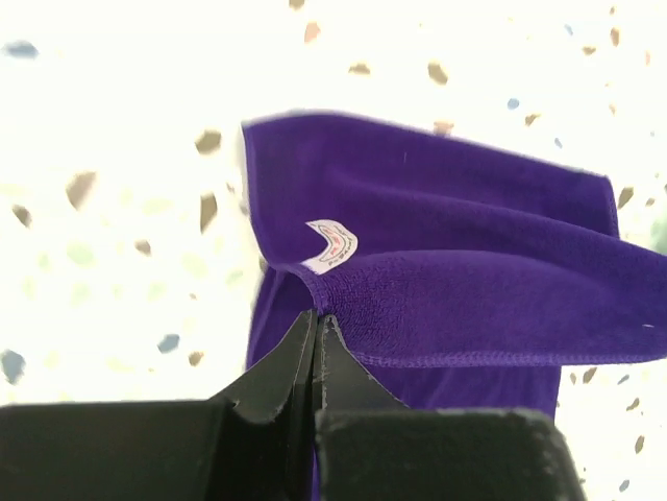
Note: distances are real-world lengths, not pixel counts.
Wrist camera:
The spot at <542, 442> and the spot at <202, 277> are 10.3 inches apart.
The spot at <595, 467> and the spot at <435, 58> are 16.3 inches apart.
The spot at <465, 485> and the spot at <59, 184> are 11.1 inches apart.
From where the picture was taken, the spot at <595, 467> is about 15.8 inches away.
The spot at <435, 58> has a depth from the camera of 11.8 inches.
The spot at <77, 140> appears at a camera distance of 9.4 inches.
